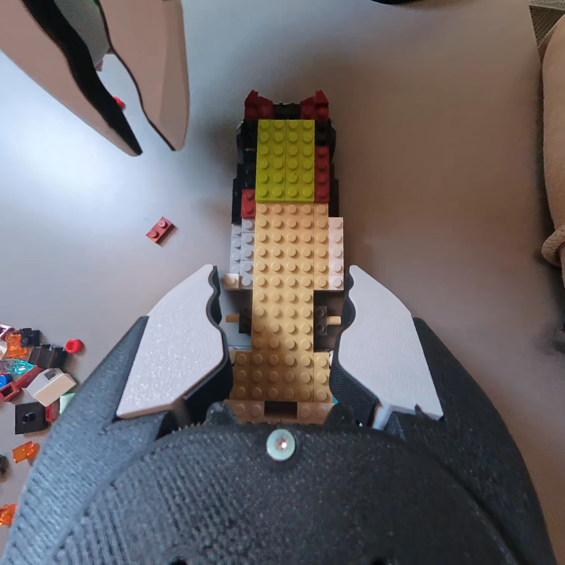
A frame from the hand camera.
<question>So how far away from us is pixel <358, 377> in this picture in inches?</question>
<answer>~2.7 in</answer>
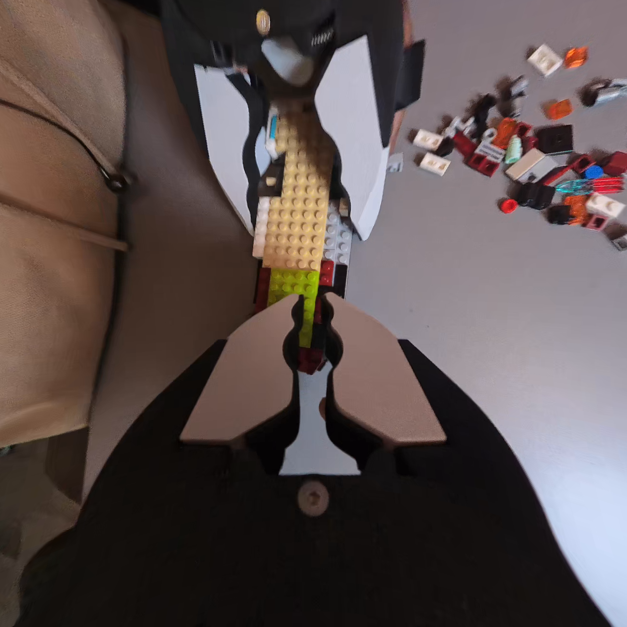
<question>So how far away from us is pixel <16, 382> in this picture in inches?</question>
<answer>~6.5 in</answer>
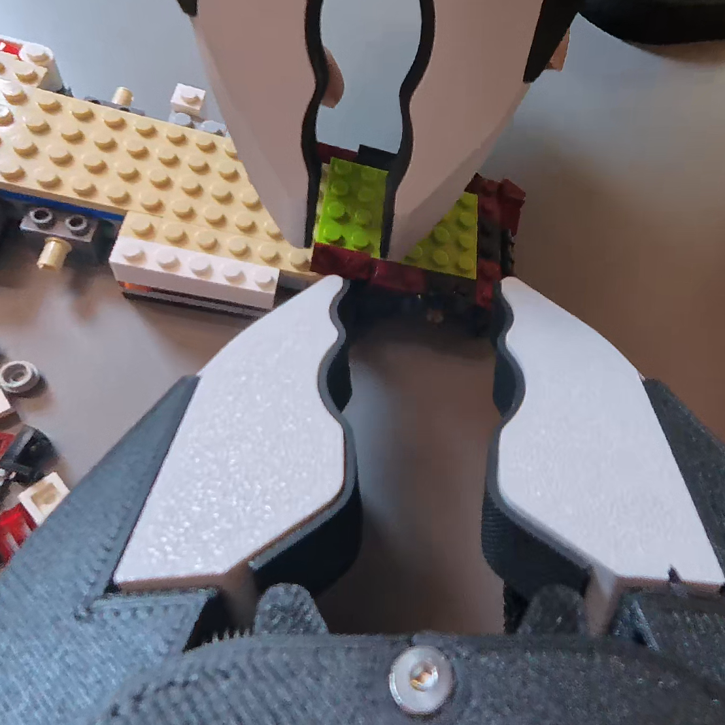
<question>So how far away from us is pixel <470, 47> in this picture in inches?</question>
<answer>~4.0 in</answer>
